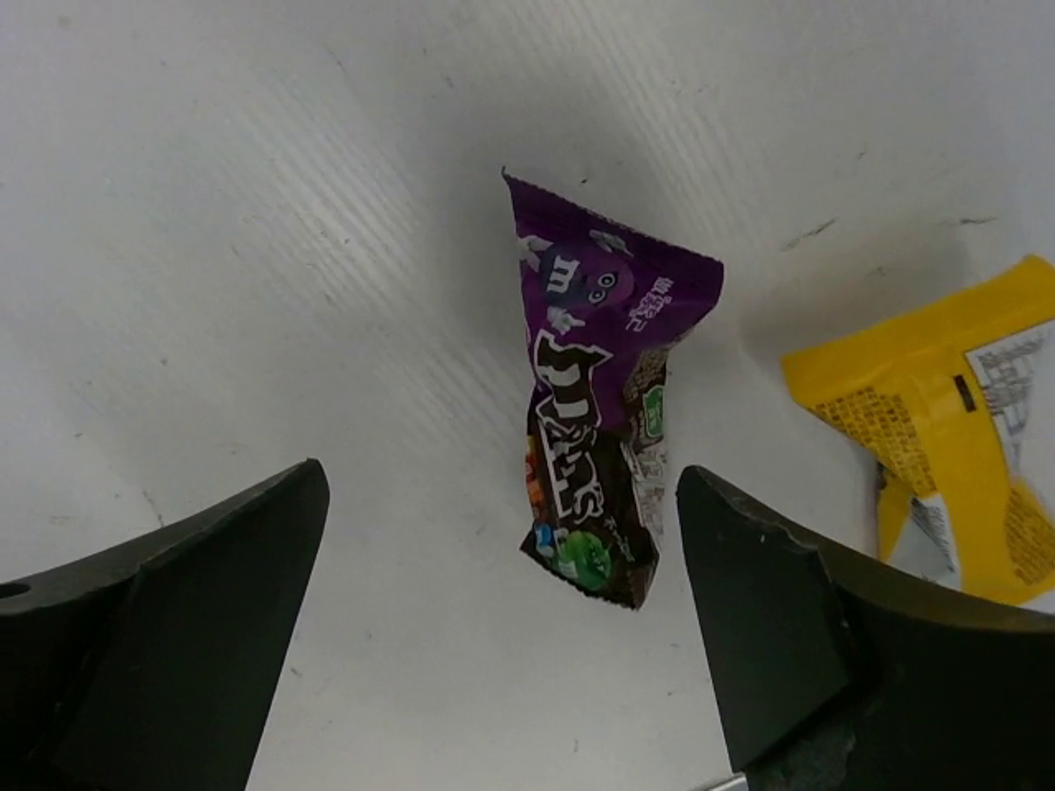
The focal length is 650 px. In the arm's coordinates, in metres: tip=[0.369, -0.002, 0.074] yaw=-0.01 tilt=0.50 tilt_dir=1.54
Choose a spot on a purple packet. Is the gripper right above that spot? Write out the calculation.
Purple packet: at (614, 295)
Where the gripper would land: (505, 391)
Error right in the image: about 0.026 m
Error up in the image: about 0.039 m
Image right, in the arm's axes = (cos(yaw), sin(yaw)) = (cos(-0.01), sin(-0.01)) = (1.000, -0.010)
Image up, in the arm's axes = (-sin(yaw), cos(yaw)) = (0.010, 1.000)
Move = error right * image right + error up * image up = 0.026 * (1.000, -0.010) + 0.039 * (0.010, 1.000) = (0.026, 0.039) m
Target = tip + move = (0.369, -0.002) + (0.026, 0.039) = (0.395, 0.037) m
Distance to move = sqrt(0.026^2 + 0.039^2) = 0.047 m
Lined up (within 0.02 m)? 0.047 >= 0.02, so no
